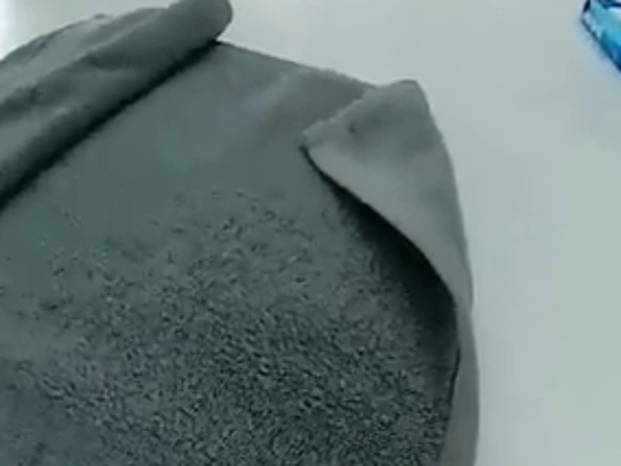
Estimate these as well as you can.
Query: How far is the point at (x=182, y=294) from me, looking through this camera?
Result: 15.3 cm
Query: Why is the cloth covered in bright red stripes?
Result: It has no stripes; it's plain grey-green.
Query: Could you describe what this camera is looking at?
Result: A dark grey-green cloth with a fuzzy texture lies on a pale, smooth surface. One of its corners is folded over, and another part at the upper left is rolled or folded. A bit of a bright blue object shows at the top right edge.
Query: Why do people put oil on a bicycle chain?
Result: Oil reduces friction and helps prevent rust, so the chain runs smoothly and lasts longer.
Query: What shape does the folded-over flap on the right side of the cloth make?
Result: Roughly a triangle, with a curved edge.
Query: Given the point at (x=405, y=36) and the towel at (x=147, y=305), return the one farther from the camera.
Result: The point at (x=405, y=36)
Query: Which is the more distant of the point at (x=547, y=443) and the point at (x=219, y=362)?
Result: The point at (x=219, y=362)
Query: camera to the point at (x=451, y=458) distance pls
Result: 10.9 cm
